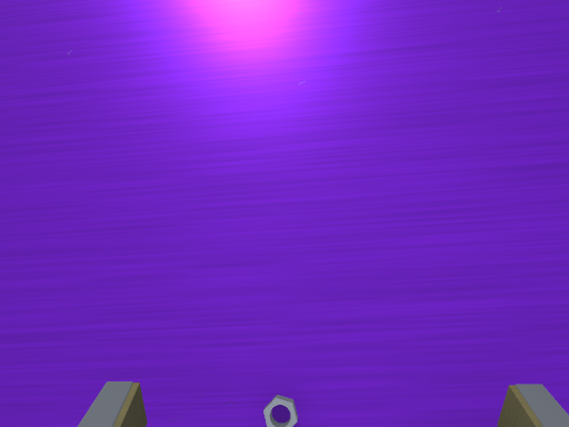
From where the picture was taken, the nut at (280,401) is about 12.4 cm away.
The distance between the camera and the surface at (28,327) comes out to 14.2 cm.
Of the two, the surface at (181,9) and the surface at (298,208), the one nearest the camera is the surface at (298,208).
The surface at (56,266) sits 14.6 cm from the camera.
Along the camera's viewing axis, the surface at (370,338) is 13.1 cm out.
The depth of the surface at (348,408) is 12.7 cm.
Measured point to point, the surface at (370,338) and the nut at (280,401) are 3.6 cm apart.
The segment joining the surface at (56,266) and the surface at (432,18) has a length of 17.6 cm.
